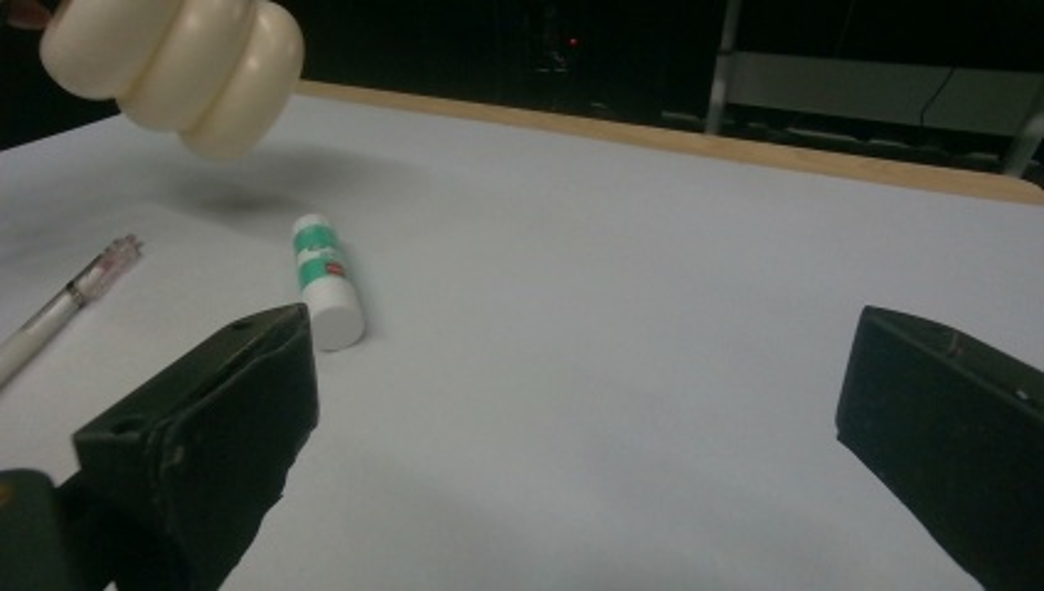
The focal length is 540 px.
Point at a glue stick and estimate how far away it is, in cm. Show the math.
Location: (328, 291)
Endpoints: (300, 288), (346, 276)
Apparent span = sqrt((346 - 300)**2 + (288 - 276)**2) = 48 px
True span ~ 2.1 cm
Depth = focal length * true span / apparent span = 540 * 2.1 / 48 = 23.6 cm
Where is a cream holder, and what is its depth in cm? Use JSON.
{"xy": [193, 60], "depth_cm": 26.8}
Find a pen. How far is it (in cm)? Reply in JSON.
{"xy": [89, 286], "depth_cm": 28.9}
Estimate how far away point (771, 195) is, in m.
0.350
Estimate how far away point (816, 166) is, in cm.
42.5
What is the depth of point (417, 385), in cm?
23.1
